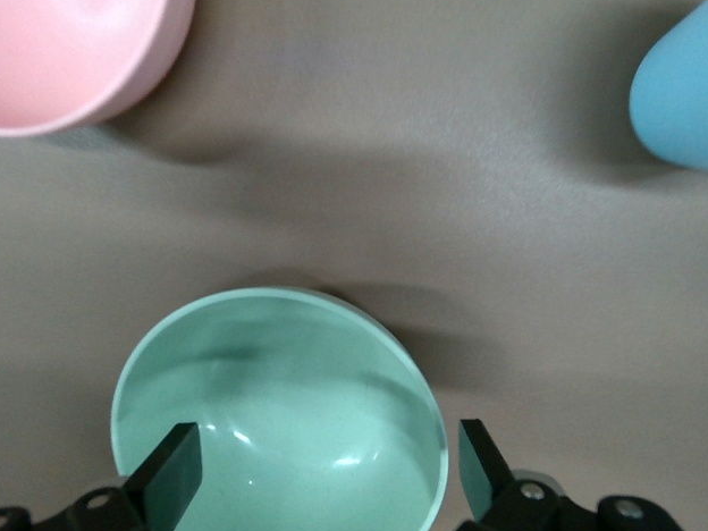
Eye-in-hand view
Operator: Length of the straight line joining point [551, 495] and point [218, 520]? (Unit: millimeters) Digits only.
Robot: 154
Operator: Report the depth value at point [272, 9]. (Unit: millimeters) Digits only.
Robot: 194
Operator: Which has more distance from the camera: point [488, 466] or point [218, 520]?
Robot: point [218, 520]
